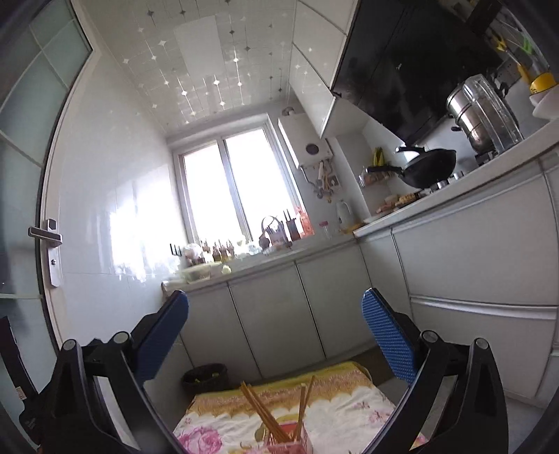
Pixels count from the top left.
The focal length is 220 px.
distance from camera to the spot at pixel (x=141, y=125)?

134.0 centimeters

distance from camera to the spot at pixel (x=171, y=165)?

196.8 centimeters

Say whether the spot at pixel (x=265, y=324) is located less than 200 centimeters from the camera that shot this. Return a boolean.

true

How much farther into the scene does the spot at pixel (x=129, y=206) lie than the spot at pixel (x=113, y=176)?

13.2 centimeters

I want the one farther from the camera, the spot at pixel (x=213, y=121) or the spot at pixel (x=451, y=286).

the spot at pixel (x=213, y=121)

